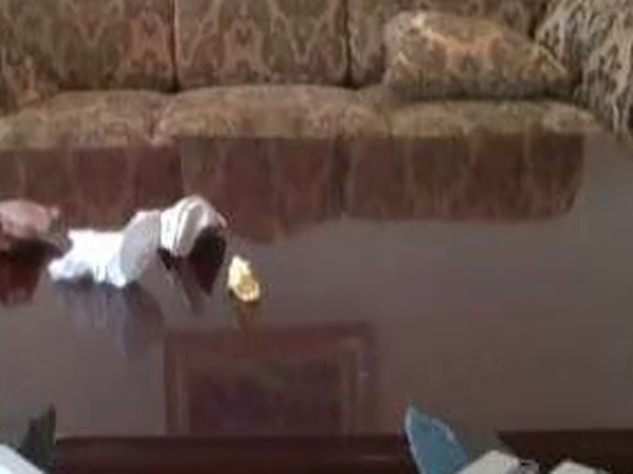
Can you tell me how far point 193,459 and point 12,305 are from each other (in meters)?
0.29

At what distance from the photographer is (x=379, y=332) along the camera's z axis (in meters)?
0.70

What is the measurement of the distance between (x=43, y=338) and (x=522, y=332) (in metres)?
0.44

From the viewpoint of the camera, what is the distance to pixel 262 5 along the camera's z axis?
2.20 m

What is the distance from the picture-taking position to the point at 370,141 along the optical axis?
4.324 ft

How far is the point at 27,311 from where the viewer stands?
69.8 cm

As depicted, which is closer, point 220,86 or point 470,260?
point 470,260

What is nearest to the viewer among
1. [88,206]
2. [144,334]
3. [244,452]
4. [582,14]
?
[244,452]

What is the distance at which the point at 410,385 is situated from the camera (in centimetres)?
62.3

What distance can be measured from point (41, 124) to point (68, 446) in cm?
134.0

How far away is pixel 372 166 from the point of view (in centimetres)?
118.4

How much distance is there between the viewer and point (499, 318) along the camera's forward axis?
28.87 inches

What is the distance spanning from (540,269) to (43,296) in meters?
0.53

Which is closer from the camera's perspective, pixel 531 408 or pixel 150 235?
pixel 531 408

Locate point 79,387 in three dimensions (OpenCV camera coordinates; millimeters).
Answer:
(-198, 95, 587)

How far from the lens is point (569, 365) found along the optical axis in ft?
2.17

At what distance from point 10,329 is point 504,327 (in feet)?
1.53

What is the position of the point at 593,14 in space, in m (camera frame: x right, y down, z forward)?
(0.704, -0.438, 2.010)

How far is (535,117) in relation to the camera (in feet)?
5.89

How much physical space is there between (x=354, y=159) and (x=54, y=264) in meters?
0.57

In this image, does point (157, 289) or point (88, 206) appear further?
point (88, 206)

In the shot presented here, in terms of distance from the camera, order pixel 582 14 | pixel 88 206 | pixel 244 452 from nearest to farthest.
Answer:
1. pixel 244 452
2. pixel 88 206
3. pixel 582 14

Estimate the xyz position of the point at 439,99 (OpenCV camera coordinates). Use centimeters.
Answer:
(29.9, -26.3, 190.0)
